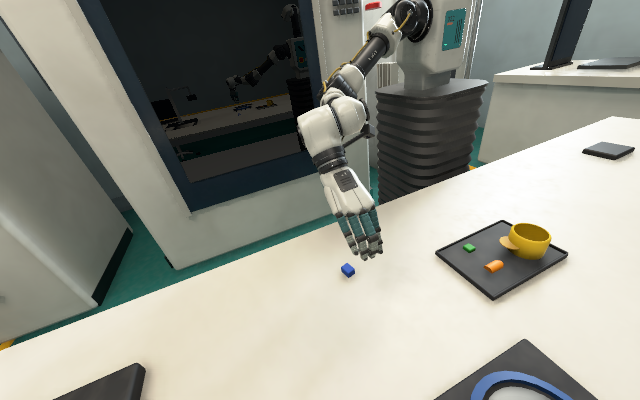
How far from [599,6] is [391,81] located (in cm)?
218.6

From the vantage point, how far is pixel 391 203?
2.536 feet

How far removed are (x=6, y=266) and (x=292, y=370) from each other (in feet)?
6.117

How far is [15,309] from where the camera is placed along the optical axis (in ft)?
4.554

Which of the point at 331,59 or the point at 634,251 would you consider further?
the point at 331,59

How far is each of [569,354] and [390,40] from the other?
83.7cm

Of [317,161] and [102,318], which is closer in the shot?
[317,161]

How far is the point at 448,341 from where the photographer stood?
408mm

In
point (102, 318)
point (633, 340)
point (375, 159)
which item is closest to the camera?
point (633, 340)

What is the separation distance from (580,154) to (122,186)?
2.162 m

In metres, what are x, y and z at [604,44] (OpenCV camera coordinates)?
(2.499, -1.366, 2.075)

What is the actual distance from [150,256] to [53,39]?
1526 millimetres

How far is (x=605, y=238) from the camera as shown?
538mm

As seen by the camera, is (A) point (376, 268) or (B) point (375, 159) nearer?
(A) point (376, 268)

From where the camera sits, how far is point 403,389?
0.361m

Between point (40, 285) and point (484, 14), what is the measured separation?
4.763m

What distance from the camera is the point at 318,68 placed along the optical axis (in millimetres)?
1486

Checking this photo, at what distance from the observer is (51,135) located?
5.563 feet

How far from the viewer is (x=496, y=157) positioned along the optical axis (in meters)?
2.309

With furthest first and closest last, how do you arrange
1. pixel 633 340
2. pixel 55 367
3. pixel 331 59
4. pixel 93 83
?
pixel 331 59, pixel 93 83, pixel 55 367, pixel 633 340

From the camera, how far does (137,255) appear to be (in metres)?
2.011

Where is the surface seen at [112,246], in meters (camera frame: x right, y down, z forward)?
(-1.699, 0.381, 1.934)

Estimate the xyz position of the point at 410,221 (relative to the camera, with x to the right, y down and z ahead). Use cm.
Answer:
(26.2, 6.2, 68.5)
